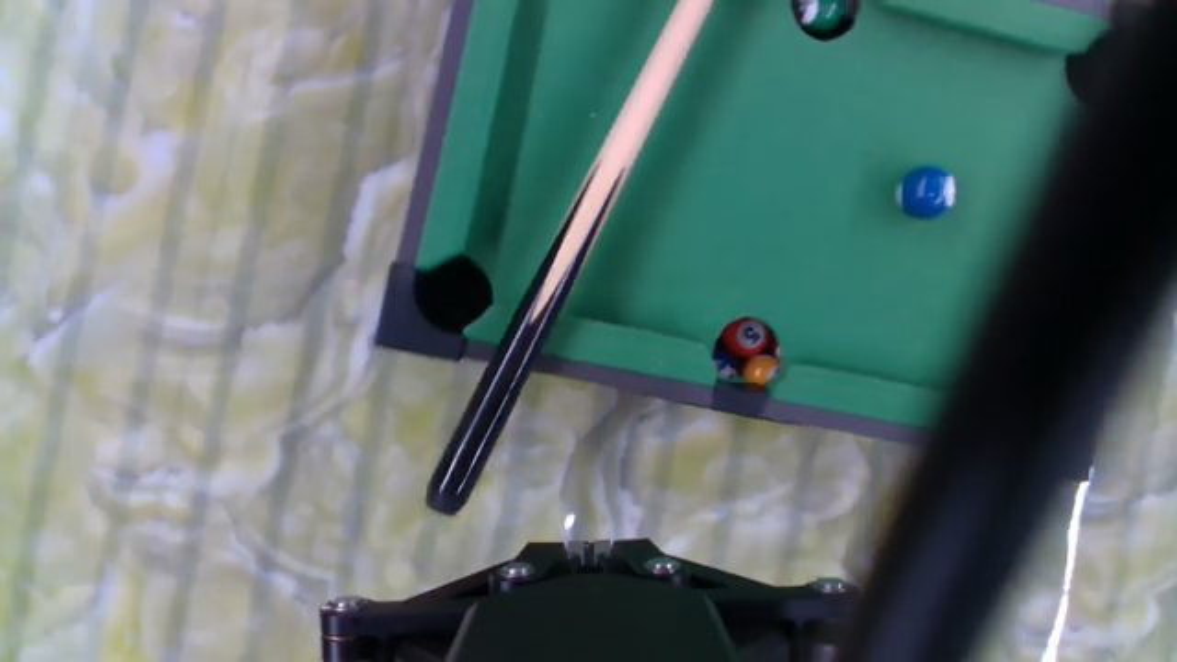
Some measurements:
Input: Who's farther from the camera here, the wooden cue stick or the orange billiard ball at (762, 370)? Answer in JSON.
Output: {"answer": "orange billiard ball"}
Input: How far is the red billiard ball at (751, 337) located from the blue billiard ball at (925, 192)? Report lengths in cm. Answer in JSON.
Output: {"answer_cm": 10.8}
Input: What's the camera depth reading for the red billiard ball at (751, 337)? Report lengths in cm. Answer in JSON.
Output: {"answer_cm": 43.1}
